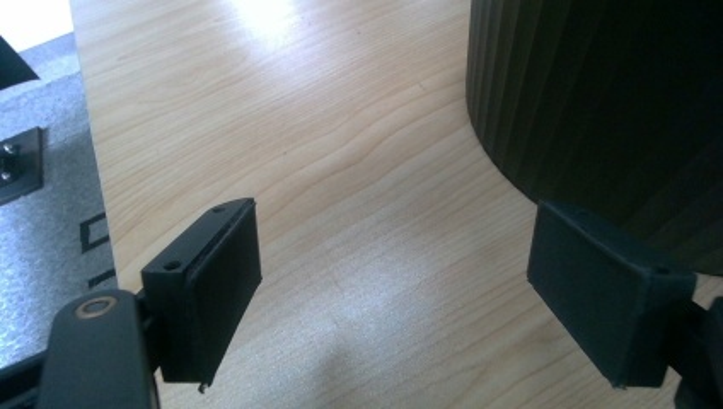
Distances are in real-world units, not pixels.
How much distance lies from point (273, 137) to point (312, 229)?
0.067m

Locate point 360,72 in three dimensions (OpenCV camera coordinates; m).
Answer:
(0.000, -0.082, 0.230)

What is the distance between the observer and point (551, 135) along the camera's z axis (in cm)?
13.2

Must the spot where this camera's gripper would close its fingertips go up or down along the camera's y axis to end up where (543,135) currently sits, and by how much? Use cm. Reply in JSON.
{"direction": "up", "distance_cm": 3.3}

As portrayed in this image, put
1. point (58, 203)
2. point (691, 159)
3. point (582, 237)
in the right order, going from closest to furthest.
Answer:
point (582, 237), point (691, 159), point (58, 203)

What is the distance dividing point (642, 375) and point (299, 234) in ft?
0.434

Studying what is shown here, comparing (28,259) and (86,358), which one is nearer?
(86,358)

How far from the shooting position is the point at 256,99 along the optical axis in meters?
0.228

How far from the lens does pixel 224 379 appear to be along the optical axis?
0.461 ft

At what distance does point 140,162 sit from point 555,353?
0.225m

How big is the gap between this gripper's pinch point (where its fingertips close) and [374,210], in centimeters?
6.0

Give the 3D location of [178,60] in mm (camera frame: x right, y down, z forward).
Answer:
(-131, -103, 263)

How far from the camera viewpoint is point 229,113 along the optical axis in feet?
0.737

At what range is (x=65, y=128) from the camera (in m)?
1.243

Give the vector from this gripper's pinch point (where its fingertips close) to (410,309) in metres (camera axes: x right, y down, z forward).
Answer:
(0.010, 0.034, 0.033)

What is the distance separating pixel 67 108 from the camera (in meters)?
1.300

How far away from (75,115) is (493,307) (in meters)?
1.581

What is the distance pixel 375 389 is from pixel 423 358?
20 mm

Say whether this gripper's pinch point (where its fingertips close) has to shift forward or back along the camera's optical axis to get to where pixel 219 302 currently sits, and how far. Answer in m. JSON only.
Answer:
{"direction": "back", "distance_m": 0.037}

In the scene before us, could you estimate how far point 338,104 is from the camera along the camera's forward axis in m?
0.216

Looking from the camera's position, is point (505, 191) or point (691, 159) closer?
point (691, 159)

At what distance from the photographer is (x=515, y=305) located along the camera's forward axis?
0.465 ft

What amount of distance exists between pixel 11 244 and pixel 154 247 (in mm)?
1197

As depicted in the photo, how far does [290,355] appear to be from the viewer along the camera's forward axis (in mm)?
142

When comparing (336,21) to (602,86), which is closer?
(602,86)

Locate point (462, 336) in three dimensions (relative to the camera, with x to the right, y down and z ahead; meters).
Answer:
(0.038, 0.049, 0.138)

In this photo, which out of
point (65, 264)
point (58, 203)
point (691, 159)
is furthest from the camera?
point (58, 203)
